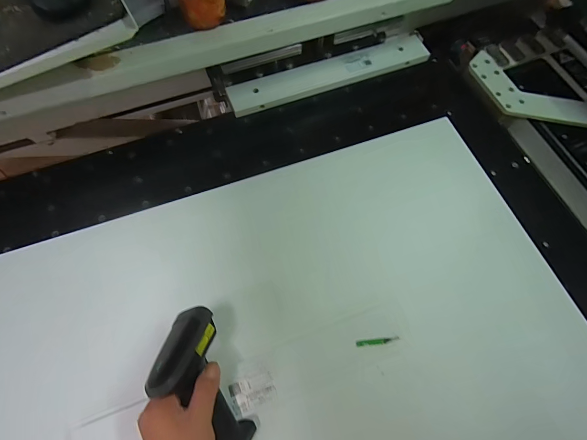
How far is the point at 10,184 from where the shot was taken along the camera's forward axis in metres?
0.499

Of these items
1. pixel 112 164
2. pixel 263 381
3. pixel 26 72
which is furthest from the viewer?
pixel 112 164

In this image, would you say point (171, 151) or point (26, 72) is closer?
point (26, 72)

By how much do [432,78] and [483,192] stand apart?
0.274 m

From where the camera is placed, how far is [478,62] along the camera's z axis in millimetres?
631

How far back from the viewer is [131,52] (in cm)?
43.0

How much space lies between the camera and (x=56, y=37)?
31.4 cm

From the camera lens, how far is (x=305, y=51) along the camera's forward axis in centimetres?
65.6

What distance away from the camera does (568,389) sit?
432 millimetres

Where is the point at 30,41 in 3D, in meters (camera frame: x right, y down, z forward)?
(-0.273, -0.185, 0.311)

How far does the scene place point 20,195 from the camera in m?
0.495

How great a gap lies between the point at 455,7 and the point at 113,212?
3.303ft

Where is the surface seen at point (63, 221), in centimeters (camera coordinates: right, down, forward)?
(-37.0, 0.2, 48.3)

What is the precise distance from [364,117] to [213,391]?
1.676ft

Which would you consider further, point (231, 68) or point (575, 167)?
point (575, 167)

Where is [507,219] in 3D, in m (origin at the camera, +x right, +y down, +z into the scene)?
(0.352, 0.000, 0.494)

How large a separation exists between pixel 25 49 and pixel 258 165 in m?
0.318

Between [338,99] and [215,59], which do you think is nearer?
[215,59]

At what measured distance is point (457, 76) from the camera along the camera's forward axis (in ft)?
2.066

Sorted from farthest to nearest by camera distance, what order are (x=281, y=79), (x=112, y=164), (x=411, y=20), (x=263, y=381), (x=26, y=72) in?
1. (x=411, y=20)
2. (x=281, y=79)
3. (x=112, y=164)
4. (x=263, y=381)
5. (x=26, y=72)

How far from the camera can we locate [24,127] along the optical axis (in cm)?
73.0

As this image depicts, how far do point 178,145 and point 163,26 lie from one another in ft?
0.597

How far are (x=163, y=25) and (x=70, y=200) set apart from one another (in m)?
0.315
